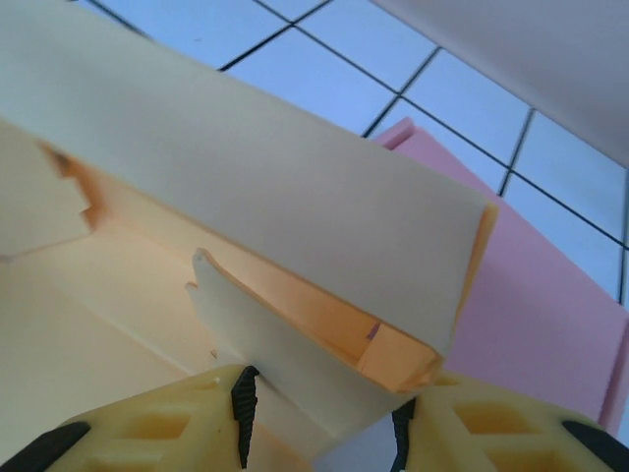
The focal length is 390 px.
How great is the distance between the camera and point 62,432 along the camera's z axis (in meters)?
0.061

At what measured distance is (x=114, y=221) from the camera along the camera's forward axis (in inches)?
6.92

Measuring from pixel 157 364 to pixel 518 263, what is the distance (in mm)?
166

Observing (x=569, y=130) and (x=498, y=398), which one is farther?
(x=569, y=130)

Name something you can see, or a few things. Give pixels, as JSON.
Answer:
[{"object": "box", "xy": [247, 167]}]

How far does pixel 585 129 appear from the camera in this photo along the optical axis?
35.4 cm

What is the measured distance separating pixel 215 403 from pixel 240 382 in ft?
0.033

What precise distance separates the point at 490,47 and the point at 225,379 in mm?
393

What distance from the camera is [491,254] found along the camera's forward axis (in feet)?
0.592

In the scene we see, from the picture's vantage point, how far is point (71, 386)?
14.3 centimetres

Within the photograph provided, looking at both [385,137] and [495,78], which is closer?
[385,137]

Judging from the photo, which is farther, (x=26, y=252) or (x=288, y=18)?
(x=288, y=18)

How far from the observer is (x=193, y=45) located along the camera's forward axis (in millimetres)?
254

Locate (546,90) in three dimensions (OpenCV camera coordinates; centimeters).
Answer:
(21.6, -13.9, 35.7)

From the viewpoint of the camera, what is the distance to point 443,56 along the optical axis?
0.342m

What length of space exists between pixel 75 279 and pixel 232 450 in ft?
0.407

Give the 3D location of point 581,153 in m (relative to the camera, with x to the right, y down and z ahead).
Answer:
(0.229, -0.074, 0.329)

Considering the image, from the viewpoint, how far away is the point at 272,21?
0.294 metres
